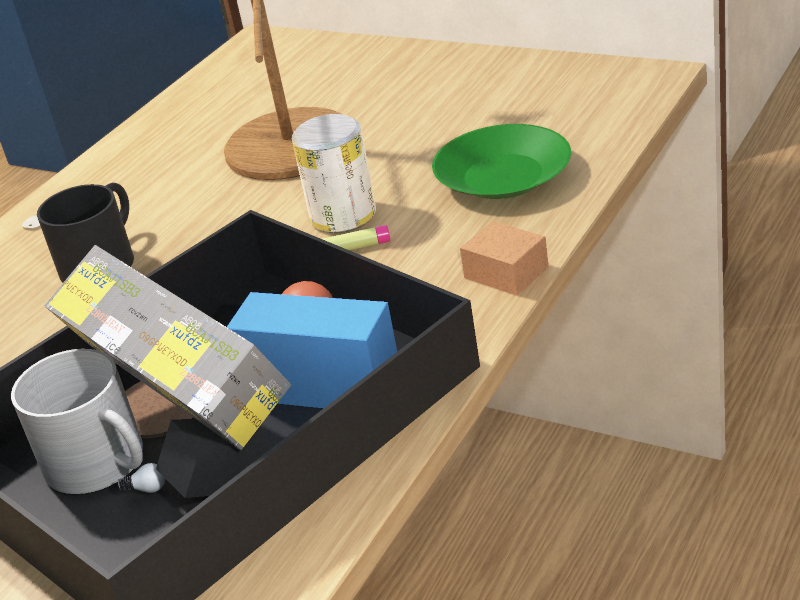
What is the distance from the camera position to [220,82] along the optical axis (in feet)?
5.896

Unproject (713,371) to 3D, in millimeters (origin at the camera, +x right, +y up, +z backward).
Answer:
(451, -103, -1905)

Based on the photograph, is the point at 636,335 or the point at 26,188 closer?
the point at 636,335

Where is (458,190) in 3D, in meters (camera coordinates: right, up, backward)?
(0.063, 0.118, -1.422)

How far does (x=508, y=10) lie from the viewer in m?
1.720

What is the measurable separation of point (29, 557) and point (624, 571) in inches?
39.34

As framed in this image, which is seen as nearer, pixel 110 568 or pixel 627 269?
pixel 110 568

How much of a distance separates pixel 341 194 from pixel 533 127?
0.255 meters

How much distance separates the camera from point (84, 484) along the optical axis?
1.134 m

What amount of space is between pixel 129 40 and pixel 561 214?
2.023 m

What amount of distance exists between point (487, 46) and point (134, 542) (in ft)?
3.031

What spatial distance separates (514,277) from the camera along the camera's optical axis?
1278mm

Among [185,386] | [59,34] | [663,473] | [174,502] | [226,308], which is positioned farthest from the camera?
[59,34]

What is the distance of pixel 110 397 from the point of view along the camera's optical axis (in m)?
1.114

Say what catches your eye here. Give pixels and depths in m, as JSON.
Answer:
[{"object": "mug", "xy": [81, 433], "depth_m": 1.105}]

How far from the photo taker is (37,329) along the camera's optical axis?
1.372 m

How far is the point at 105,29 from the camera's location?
3.093 metres

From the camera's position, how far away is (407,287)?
3.998 feet
